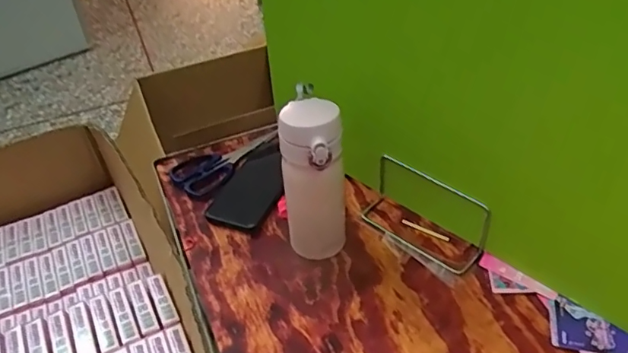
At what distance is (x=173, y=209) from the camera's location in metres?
0.69

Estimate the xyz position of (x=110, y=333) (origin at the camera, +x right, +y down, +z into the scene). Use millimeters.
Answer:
(-244, 189, 639)

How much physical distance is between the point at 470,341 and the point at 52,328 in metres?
0.50

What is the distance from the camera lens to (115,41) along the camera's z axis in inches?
77.63

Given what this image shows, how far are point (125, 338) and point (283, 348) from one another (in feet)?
0.69

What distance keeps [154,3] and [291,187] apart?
70.31 inches

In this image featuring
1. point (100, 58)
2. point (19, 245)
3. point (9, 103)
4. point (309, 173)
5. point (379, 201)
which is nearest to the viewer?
point (309, 173)

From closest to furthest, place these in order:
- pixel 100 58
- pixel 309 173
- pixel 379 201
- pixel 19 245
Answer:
pixel 309 173 < pixel 379 201 < pixel 19 245 < pixel 100 58

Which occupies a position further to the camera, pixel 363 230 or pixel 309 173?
pixel 363 230

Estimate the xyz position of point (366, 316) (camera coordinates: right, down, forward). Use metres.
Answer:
(0.057, 0.150, 0.570)

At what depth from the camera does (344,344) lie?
21.43 inches

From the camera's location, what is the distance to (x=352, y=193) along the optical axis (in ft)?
2.32

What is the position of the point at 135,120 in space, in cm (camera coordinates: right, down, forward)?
(-34.9, -10.9, 104.1)

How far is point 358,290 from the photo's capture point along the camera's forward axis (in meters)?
0.60

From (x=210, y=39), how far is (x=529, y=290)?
1816 millimetres

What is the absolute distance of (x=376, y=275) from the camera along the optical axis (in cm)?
61.1

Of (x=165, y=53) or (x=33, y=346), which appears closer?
(x=33, y=346)

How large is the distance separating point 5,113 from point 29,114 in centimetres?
10.2

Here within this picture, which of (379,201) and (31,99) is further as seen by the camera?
(31,99)

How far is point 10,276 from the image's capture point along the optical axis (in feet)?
2.60

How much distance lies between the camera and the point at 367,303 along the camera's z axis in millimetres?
582

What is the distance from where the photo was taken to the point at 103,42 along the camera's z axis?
1901 mm

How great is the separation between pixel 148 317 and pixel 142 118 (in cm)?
49.2
